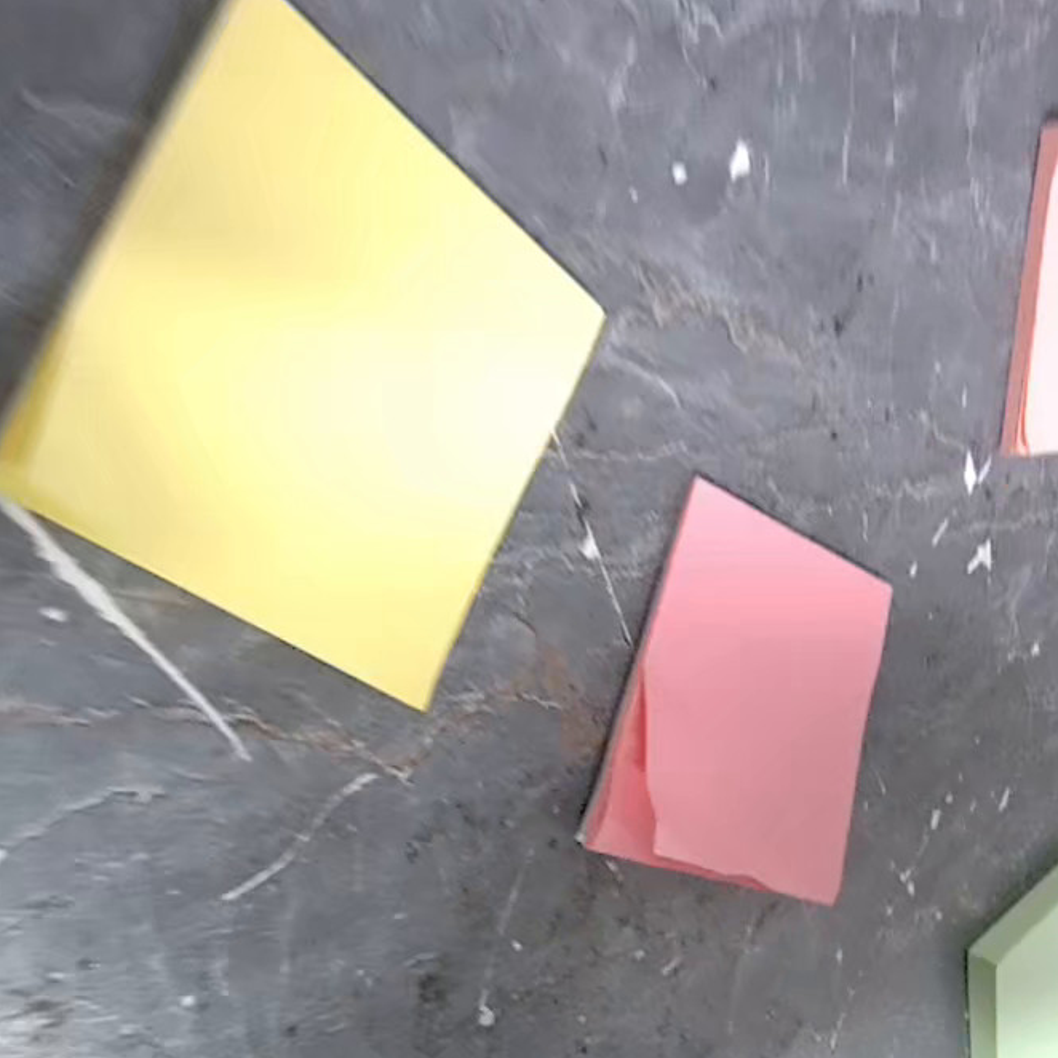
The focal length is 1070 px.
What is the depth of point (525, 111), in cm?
18.2
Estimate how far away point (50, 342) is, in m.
0.146
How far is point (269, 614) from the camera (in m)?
0.169
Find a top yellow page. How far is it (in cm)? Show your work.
Position in the image: (315, 357)
Endpoints: (198, 595), (430, 143)
Size in pixels = √((430 − 198)² + (595 − 143)²) = 508 px
True size ≈ 7.6 cm
Distance from the camera = focal length × true size / size in pixels = 1070 × 7.6 / 508 = 16.0 cm
